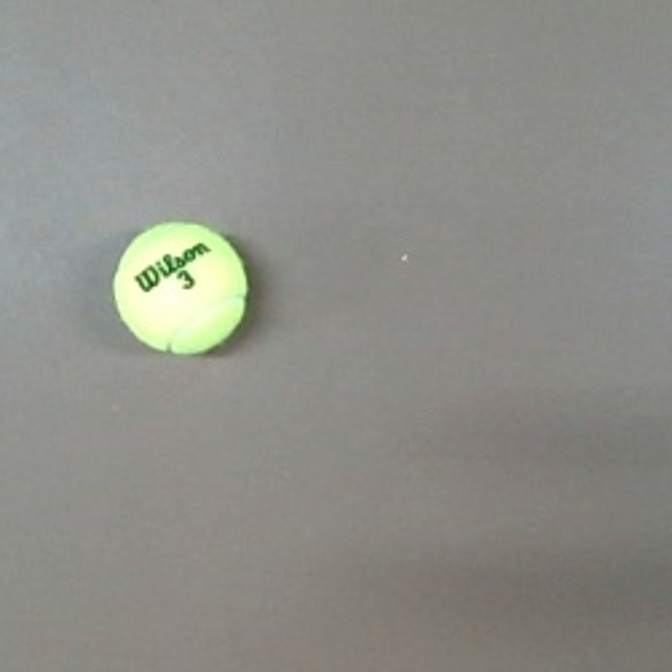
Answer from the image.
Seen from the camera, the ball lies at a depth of 53 cm.
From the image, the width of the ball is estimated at 7 cm.
